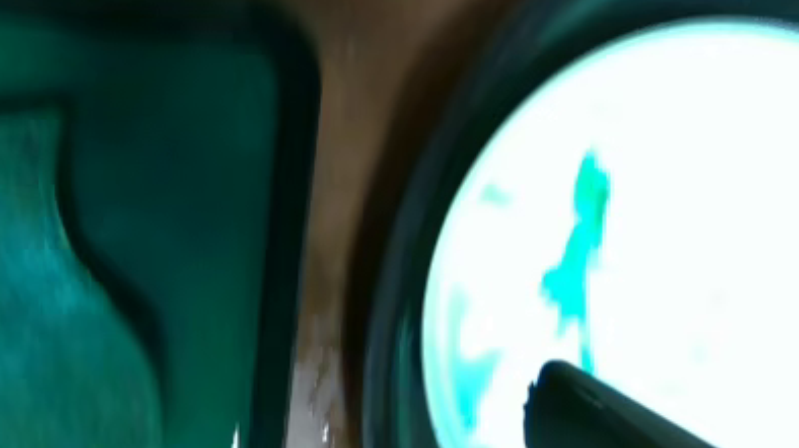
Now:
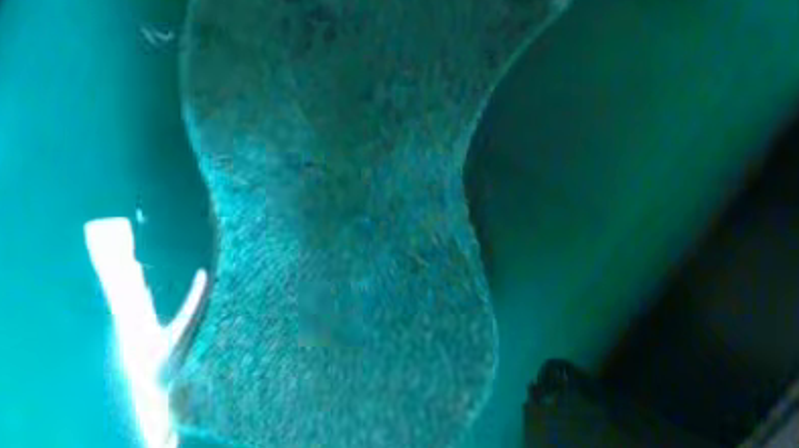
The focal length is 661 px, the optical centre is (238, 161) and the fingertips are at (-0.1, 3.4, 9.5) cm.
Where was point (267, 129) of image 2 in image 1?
out of view
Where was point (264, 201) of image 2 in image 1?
out of view
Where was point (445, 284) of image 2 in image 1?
[83, 338]
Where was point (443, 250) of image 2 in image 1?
[74, 315]
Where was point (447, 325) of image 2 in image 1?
[95, 366]
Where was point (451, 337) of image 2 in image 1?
[102, 373]
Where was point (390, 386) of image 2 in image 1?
[74, 426]
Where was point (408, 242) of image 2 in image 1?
[44, 321]
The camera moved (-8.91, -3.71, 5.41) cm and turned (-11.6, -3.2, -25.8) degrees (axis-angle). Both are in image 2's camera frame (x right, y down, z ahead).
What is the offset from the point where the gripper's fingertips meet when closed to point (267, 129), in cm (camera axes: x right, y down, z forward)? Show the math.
Same point in image 1: out of view, so can't triangulate
Depth by eye ~ 14.0 cm
Right of the camera = (x - centre x) * depth / focal length = (267 - 238) * 14.0 / 661 = 0.6 cm
Down from the camera = (y - centre y) * depth / focal length = (129 - 161) * 14.0 / 661 = -0.7 cm
Offset = (right, down, depth) - fingertips = (0.6, -0.7, 14.0) - (-0.1, 3.4, 9.5) = (0.7, -4.1, 4.5) cm
Would closing now pinch that exact spot? no
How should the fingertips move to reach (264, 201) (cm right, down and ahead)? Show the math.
Same point in image 1: out of view, so can't triangulate
Depth by eye ~ 14.5 cm
Right of the camera = (x - centre x) * depth / focal length = (264 - 238) * 14.5 / 661 = 0.6 cm
Down from the camera = (y - centre y) * depth / focal length = (201 - 161) * 14.5 / 661 = 0.9 cm
Offset = (right, down, depth) - fingertips = (0.6, 0.9, 14.5) - (-0.1, 3.4, 9.5) = (0.7, -2.5, 5.0) cm
Would closing now pinch that exact spot? no
